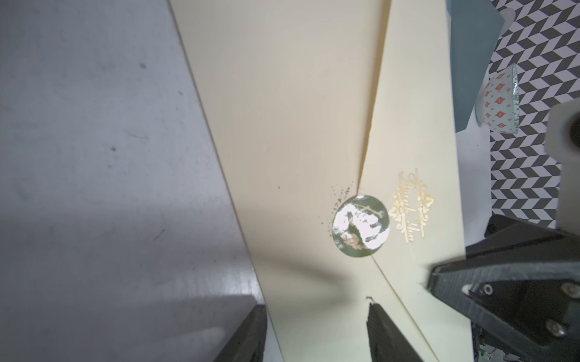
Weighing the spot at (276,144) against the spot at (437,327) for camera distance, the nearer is the spot at (276,144).
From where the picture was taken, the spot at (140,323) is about 0.070m away.
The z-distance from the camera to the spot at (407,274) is 0.113m.
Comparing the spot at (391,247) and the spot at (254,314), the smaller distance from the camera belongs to the spot at (254,314).
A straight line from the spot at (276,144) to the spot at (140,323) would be 0.080m long.
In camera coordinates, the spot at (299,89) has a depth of 0.089m.
